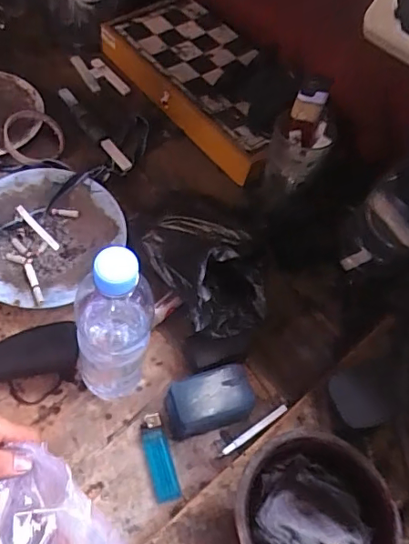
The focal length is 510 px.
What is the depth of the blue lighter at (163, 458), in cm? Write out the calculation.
Edge pixels: (146, 415), (170, 502)
True span ≈ 9.1 cm
Apparent span = √((170 - 146)² + (502 - 415)²) = 90 px
Depth = focal length × true span / apparent span = 510 × 9.1 / 90 = 51.6 cm
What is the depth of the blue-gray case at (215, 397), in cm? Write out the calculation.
Edge pixels: (165, 417), (252, 388)
True span ≈ 9.4 cm
Apparent span = √((252 - 165)² + (417 - 388)²) = 92 px
Depth = focal length × true span / apparent span = 510 × 9.4 / 92 = 52.1 cm
